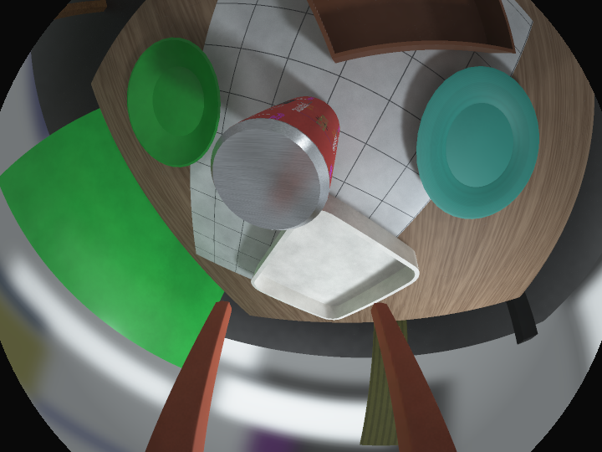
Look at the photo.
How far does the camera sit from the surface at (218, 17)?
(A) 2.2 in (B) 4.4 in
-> B
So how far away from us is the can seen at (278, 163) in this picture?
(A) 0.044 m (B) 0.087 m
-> B
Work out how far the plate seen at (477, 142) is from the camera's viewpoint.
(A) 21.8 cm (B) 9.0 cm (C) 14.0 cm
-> C
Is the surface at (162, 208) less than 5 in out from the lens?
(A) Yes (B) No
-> B
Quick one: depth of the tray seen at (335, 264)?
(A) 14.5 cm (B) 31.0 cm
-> B
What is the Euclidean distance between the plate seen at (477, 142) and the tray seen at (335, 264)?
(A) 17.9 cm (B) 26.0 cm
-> B
